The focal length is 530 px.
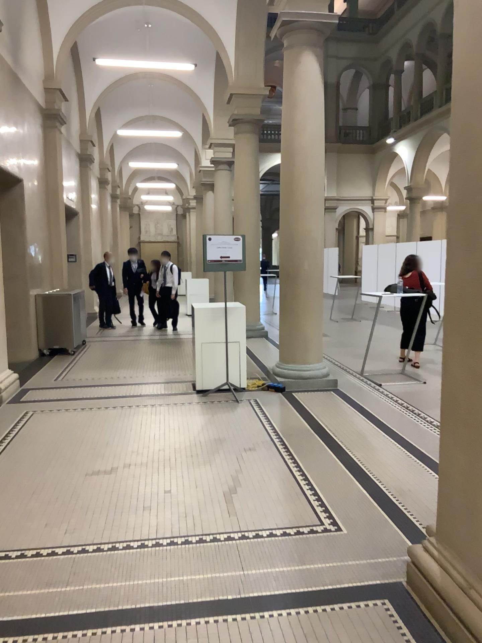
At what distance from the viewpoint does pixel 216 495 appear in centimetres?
348

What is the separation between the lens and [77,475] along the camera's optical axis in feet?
12.5

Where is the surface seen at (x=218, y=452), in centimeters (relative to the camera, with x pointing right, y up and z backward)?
(-17, -110, -426)

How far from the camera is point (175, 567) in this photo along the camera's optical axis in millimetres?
2680

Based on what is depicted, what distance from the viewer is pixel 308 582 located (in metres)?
2.55

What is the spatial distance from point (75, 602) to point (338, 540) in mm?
1381

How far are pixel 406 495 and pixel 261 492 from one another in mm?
943

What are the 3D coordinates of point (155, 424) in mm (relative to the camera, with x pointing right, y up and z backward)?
(-782, -1020, -4953)

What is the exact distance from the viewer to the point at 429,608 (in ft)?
7.59

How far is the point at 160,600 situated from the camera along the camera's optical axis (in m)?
2.44

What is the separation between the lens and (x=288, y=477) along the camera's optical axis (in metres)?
3.76

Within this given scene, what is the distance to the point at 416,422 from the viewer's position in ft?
16.0

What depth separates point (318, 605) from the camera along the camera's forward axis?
2.41 meters

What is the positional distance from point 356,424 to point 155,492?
2.10 m

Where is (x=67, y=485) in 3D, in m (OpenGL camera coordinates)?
(-1.18, -1.16, -3.64)
